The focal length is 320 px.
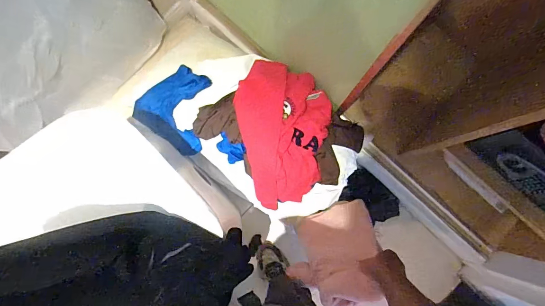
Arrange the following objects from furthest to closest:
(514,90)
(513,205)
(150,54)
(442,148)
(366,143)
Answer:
(150,54) > (366,143) > (442,148) > (513,205) > (514,90)

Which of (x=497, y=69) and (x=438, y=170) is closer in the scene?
(x=497, y=69)

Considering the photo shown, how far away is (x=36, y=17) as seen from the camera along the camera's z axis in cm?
88.3

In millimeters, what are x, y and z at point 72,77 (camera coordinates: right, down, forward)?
(-668, -251, 1085)

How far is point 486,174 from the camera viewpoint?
857 mm

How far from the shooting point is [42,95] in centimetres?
104.0

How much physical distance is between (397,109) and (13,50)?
1.11 meters

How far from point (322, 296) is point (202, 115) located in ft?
2.06

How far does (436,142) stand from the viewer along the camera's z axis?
3.104 ft

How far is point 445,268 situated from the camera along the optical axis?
3.601 feet

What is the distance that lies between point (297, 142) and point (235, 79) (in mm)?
284

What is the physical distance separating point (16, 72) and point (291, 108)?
2.596ft

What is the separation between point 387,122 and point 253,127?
43.4 centimetres

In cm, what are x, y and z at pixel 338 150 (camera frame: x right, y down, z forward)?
(20.0, -0.6, 98.1)

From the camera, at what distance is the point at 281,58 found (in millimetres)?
1070

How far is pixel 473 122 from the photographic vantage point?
0.83 metres

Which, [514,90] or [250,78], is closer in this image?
[514,90]

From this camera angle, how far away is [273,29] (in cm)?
105.3

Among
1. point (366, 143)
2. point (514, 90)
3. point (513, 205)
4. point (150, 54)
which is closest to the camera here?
point (514, 90)

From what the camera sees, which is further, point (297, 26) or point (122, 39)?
point (122, 39)

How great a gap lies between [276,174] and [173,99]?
1.369 ft

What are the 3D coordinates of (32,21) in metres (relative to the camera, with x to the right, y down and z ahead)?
(-0.652, -0.359, 0.883)

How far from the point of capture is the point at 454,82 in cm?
85.3
